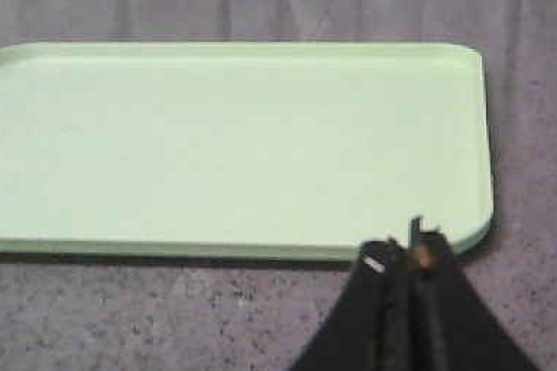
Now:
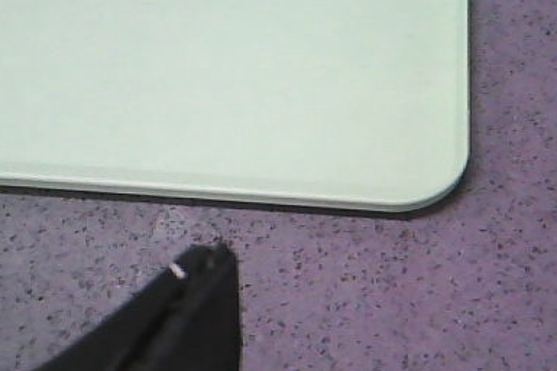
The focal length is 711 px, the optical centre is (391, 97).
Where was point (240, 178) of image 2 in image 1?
[263, 242]
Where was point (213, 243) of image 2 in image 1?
[234, 297]
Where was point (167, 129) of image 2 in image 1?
[193, 209]
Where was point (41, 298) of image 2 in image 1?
[51, 346]
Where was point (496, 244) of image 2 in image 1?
[529, 291]
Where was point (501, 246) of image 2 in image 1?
[534, 292]
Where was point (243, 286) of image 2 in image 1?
[264, 331]
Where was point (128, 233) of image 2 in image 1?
[146, 291]
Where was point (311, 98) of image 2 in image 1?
[336, 183]
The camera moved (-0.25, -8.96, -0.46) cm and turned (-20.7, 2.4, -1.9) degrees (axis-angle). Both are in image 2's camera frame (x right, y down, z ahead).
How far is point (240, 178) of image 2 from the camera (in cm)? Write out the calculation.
Match in image 1: (263, 242)
Lens distortion: small
Without the rotation = (263, 242) rotated by (20.7, -2.4, 1.9) degrees = (232, -23)
Parallax in y = -23 − 178 = -201 px
Pixels from centre = -23 − 97 = -120 px
Depth = (focal length × move down − pixels from centre × move ahead) / parallax = (711 × (-8.96) − (-120) × (-0.46)) / (-201) = (-6370.56 − 55.2) / (-201) = -6425.76 / (-201) = 32.0 cm
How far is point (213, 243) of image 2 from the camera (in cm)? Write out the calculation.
Match in image 1: (234, 297)
Lens distortion: small
Without the rotation = (234, 297) rotated by (20.7, -2.4, 1.9) degrees = (206, 30)
Parallax in y = 30 − 243 = -213 px
Pixels from centre = 30 − 97 = -67 px
Depth = (focal length × move down − pixels from centre × move ahead) / parallax = (711 × (-8.96) − (-67) × (-0.46)) / (-213) = (-6370.56 − 30.82) / (-213) = -6401.38 / (-213) = 30.1 cm
